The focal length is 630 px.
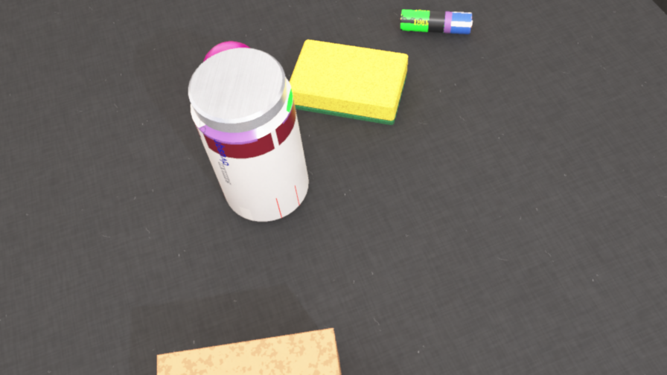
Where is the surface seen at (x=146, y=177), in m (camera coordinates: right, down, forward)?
(-0.171, -0.009, 0.577)

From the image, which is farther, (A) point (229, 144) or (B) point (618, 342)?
(B) point (618, 342)

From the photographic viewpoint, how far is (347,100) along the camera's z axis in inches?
22.61

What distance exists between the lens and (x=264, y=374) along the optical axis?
0.411 metres

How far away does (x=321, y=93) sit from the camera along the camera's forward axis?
57.8 cm

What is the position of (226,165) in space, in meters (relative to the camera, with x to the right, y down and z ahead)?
(-0.080, -0.016, 0.470)

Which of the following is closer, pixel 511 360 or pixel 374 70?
pixel 511 360

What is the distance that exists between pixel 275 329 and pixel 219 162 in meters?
0.138

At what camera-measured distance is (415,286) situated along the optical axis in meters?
0.505

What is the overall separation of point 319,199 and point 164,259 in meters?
0.141

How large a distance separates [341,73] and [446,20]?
0.419 ft

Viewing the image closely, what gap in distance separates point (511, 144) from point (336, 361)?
27.1 centimetres

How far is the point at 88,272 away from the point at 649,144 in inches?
19.68

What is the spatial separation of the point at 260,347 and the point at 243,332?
0.077 m

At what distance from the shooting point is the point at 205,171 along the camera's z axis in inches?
22.67

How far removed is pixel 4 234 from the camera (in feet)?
1.819

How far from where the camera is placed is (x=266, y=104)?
0.429 m

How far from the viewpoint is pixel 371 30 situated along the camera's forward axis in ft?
2.150

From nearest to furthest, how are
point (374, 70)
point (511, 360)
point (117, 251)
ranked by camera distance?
point (511, 360), point (117, 251), point (374, 70)

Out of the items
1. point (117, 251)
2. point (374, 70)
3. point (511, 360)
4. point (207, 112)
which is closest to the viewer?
point (207, 112)

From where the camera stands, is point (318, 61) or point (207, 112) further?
point (318, 61)

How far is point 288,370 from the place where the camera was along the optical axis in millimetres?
411

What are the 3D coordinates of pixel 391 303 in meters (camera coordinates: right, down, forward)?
(0.046, 0.091, 0.498)
